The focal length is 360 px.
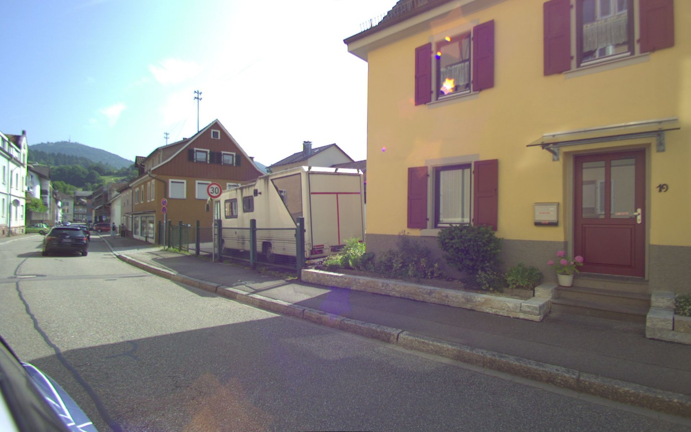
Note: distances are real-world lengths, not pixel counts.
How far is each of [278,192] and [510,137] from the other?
25.3ft

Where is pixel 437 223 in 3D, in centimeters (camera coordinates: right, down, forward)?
(217, 19, 798)

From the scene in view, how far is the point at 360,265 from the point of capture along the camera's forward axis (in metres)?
8.56

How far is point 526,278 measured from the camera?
6.05 metres

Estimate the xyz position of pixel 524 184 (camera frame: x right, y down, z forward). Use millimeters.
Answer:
(3425, -554, 6683)

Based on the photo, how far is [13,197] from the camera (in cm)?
4134

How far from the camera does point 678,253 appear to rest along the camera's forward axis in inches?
208

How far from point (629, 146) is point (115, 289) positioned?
35.8 ft

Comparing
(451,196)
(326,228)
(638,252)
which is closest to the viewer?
(638,252)

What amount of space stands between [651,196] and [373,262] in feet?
17.3

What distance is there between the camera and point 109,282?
32.0ft

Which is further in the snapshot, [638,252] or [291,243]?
[291,243]

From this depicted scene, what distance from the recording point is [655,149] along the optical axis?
565 centimetres

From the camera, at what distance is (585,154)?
6.47 metres

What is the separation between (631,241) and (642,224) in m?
0.33

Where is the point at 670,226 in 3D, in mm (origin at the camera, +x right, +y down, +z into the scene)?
(4909, 170, 5341)

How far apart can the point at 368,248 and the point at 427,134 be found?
3035 mm

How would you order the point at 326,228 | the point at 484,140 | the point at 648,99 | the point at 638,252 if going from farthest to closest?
the point at 326,228, the point at 484,140, the point at 638,252, the point at 648,99

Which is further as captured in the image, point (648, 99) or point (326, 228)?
point (326, 228)

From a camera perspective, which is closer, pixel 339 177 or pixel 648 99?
pixel 648 99

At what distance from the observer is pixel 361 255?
8.90 metres

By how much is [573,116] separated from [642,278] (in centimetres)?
283

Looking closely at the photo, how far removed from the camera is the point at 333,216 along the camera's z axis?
11522mm
